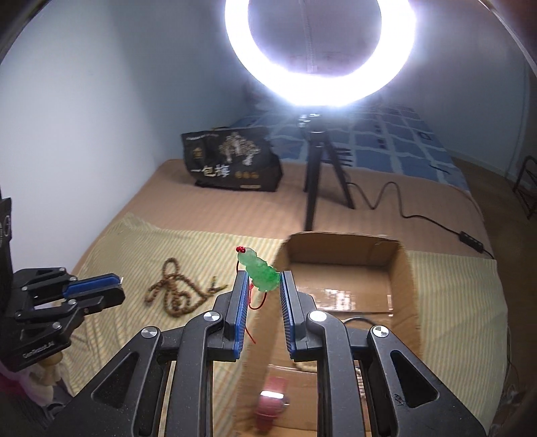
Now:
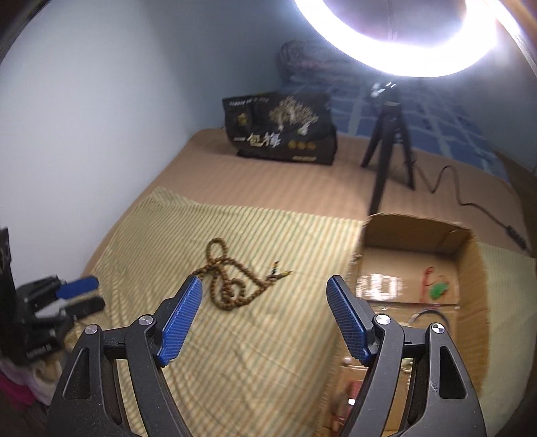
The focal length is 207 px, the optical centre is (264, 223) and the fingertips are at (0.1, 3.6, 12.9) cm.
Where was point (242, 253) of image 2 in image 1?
[190, 270]
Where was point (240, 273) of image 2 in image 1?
[188, 286]
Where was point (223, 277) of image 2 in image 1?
[174, 290]
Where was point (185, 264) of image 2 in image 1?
[146, 280]
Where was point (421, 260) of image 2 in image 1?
[349, 272]
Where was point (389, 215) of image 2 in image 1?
[307, 233]
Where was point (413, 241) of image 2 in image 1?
[339, 256]
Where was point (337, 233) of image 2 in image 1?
[270, 252]
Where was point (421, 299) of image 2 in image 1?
[348, 308]
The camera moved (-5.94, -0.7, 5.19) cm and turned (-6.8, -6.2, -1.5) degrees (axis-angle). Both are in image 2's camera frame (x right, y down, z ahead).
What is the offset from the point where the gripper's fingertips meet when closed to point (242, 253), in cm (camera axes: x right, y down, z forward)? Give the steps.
In image 1: (190, 270)
Lens distortion: too large to triangulate
Estimated depth ≈ 30.4 cm
Right of the camera = (x − centre x) × depth ÷ focal length = (242 − 264) × 30.4 ÷ 207 = -3.2 cm
Down from the camera = (y − centre y) × depth ÷ focal length = (253 − 223) × 30.4 ÷ 207 = 4.4 cm
Offset = (right, down, depth) − fingertips = (-3.2, 4.4, 30.4) − (0.1, 3.6, 12.9) = (-3.3, 0.8, 17.5) cm
Between the fingers? no
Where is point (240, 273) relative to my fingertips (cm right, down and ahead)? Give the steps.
In image 1: (188, 286)
Lens distortion: too large to triangulate
Estimated depth ≈ 28.5 cm
Right of the camera = (x − centre x) × depth ÷ focal length = (240 − 264) × 28.5 ÷ 207 = -3.3 cm
Down from the camera = (y − centre y) × depth ÷ focal length = (273 − 223) × 28.5 ÷ 207 = 6.9 cm
Offset = (right, down, depth) − fingertips = (-3.3, 6.9, 28.5) − (0.1, 3.6, 12.9) = (-3.4, 3.3, 15.6) cm
Between the fingers? no
